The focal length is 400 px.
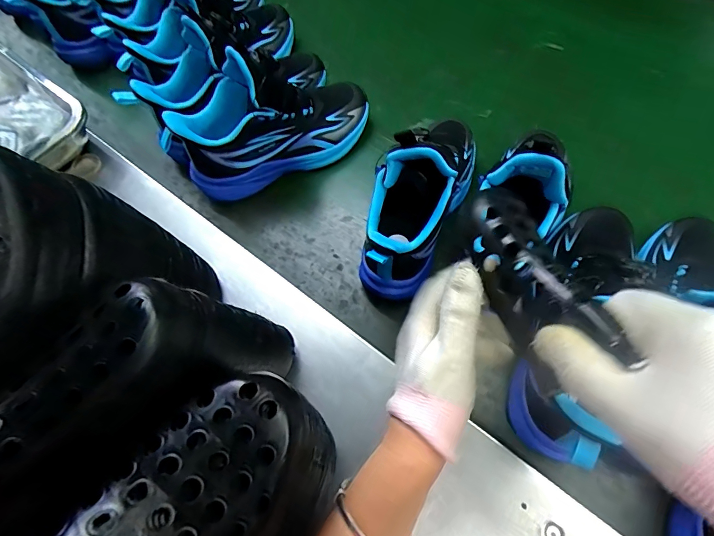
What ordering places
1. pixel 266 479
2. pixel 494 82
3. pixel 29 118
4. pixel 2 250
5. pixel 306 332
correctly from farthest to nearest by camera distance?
pixel 494 82 → pixel 29 118 → pixel 306 332 → pixel 2 250 → pixel 266 479

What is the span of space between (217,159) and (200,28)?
14.5cm

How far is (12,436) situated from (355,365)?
26.0 cm

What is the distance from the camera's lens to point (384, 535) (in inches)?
9.67

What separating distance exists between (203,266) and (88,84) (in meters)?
0.481

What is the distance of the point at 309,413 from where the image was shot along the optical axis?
0.254 metres

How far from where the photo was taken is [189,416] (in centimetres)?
22.3

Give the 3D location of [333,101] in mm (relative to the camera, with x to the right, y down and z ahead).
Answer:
(-28, -211, 514)

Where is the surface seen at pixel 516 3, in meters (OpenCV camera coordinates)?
(0.250, -0.410, 0.606)

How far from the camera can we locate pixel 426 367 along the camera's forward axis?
24.2 centimetres

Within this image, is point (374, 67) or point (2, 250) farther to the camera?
point (374, 67)

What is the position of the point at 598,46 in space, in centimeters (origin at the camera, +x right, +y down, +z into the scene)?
(37.8, -34.5, 59.6)

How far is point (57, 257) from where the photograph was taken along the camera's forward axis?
272 millimetres

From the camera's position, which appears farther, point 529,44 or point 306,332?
point 529,44

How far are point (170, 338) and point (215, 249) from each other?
262 mm

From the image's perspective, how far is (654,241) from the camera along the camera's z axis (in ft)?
1.330

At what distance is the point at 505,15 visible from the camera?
602 millimetres

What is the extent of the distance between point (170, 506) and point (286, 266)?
0.999ft

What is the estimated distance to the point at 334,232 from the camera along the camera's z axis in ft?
1.634

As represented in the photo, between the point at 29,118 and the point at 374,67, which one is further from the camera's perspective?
the point at 374,67

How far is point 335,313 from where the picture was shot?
0.447 meters

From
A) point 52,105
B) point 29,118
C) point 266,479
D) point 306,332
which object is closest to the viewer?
point 266,479

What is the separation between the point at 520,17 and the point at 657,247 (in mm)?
427
